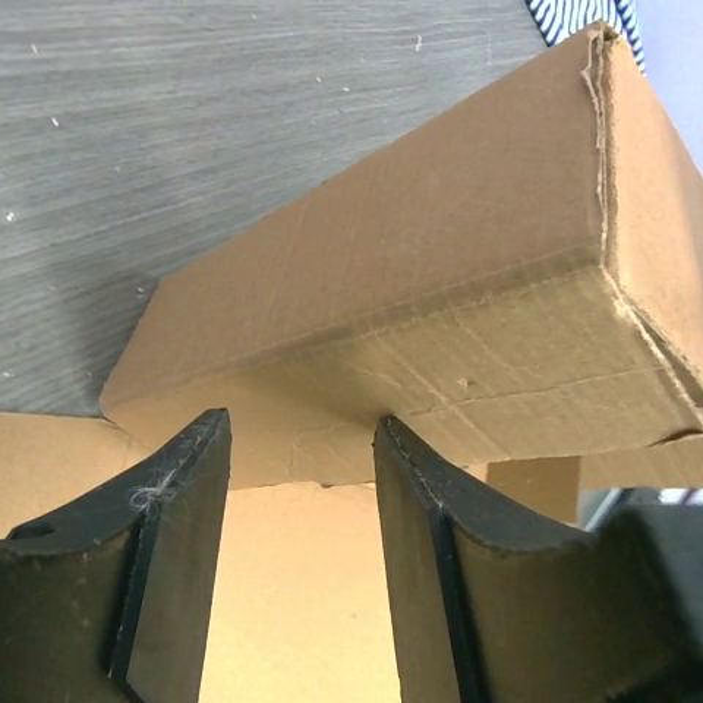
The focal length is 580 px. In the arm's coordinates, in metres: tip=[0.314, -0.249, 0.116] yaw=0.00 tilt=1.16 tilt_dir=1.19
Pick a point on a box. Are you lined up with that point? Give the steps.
Box: pixel (520, 281)
Where the gripper would land if it went straight down: (296, 419)
Error right in the picture: about -0.009 m, ignoring height (the point only appears right of the landing spot because of the viewpoint)
Error up in the picture: about 0.021 m
Picture right, in the arm's axes = (cos(yaw), sin(yaw)) = (cos(0.00), sin(0.00)) = (1.000, 0.000)
Picture up, in the arm's axes = (-sin(yaw), cos(yaw)) = (0.000, 1.000)
Move = error right * picture right + error up * picture up = -0.009 * (1.000, 0.000) + 0.021 * (0.000, 1.000) = (-0.009, 0.021) m
New position = tip + move = (0.314, -0.249) + (-0.009, 0.021) = (0.305, -0.228) m
Distance to move = sqrt((-0.009)^2 + 0.021^2) = 0.023 m
Lined up (within 0.02 m)? 0.023 >= 0.02, so no
